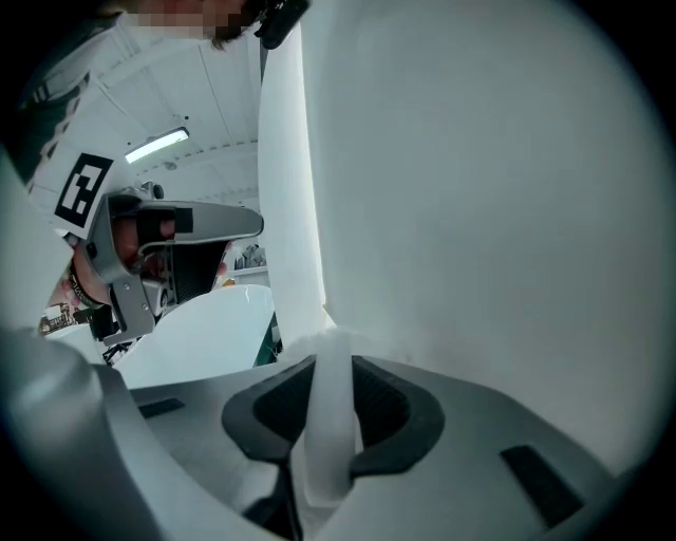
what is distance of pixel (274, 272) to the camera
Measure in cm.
46.9 cm.
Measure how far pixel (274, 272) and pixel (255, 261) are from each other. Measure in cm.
98.5 cm.
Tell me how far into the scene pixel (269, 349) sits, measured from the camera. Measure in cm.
54.9 cm.
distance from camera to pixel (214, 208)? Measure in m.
0.103 m.
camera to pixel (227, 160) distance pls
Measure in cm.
181.5 cm.
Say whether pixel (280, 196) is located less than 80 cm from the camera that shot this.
Yes.
